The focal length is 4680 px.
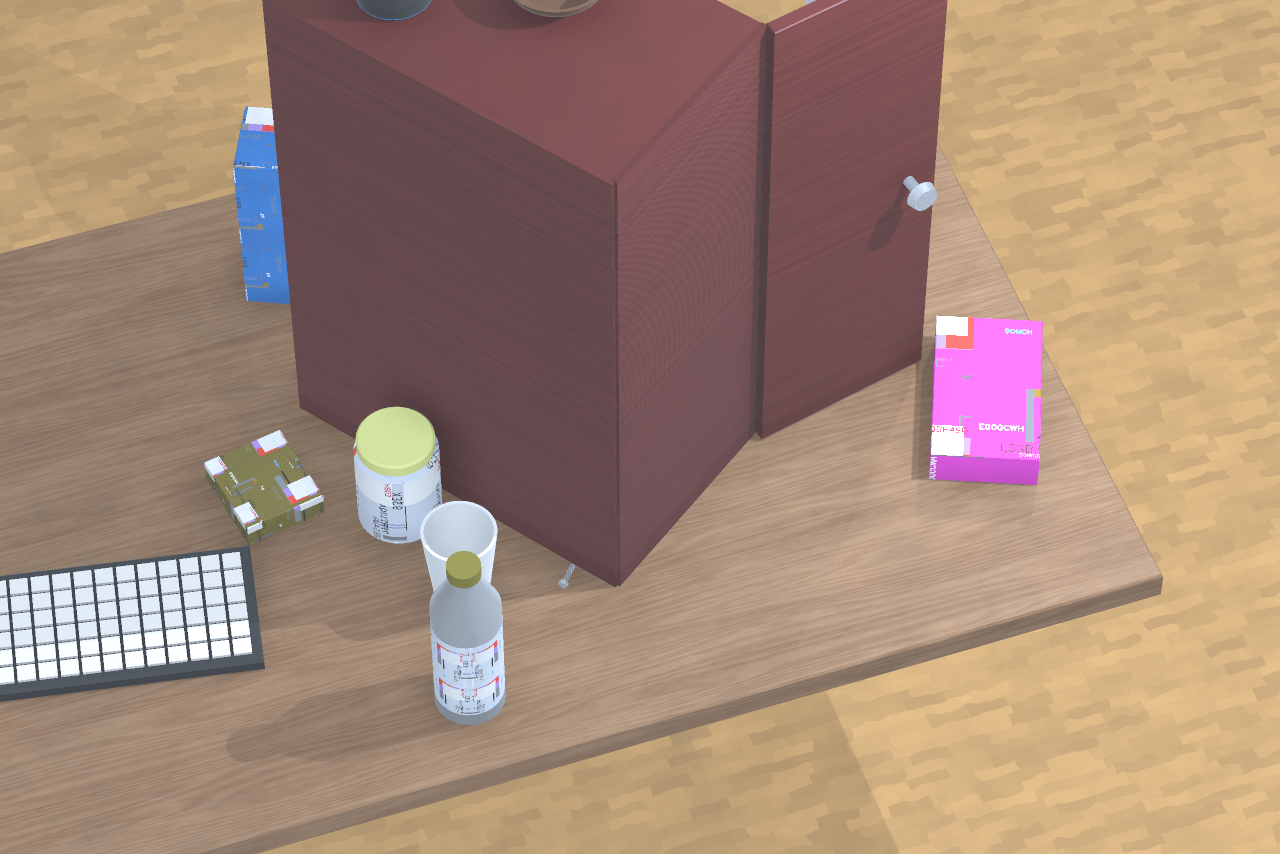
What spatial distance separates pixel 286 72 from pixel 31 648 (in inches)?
22.74

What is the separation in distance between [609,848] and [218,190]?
39.52 inches

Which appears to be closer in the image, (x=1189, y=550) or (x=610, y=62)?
(x=610, y=62)

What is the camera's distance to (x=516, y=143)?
3798 mm

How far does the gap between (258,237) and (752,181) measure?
21.62 inches

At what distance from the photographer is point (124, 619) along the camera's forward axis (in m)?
4.139

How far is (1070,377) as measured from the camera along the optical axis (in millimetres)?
5185

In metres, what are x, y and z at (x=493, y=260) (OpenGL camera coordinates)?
(-0.123, 0.140, -3.939)

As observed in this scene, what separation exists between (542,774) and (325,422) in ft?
2.272

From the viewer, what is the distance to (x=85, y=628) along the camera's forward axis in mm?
4133

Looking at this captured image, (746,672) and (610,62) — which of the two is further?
(746,672)

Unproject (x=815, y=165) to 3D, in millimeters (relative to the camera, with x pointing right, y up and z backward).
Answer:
(151, 225, -4024)

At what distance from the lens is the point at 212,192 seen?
17.568ft

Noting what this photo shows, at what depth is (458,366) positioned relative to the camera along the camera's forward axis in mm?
4089

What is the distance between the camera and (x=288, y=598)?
13.696ft

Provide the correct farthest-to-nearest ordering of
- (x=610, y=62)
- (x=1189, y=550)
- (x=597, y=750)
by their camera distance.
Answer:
(x=1189, y=550), (x=597, y=750), (x=610, y=62)

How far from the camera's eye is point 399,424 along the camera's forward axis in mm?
4153
